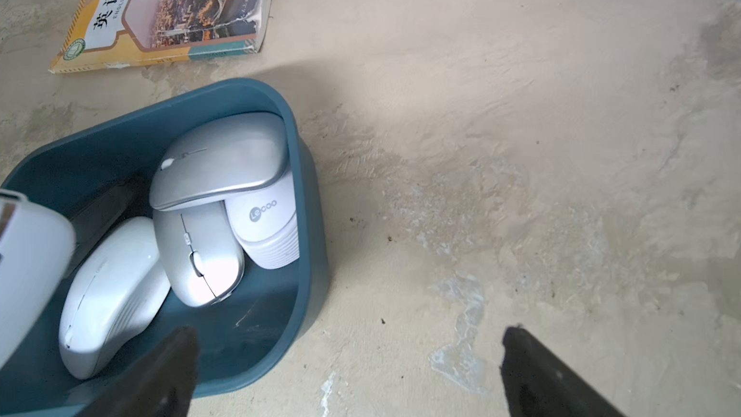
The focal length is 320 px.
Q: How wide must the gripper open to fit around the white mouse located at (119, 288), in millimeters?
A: about 63 millimeters
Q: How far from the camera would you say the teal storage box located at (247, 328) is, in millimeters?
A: about 225 millimeters
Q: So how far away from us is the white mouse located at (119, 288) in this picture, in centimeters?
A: about 23.2 centimeters
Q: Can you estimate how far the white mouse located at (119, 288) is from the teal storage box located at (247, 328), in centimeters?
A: about 9.7 centimeters
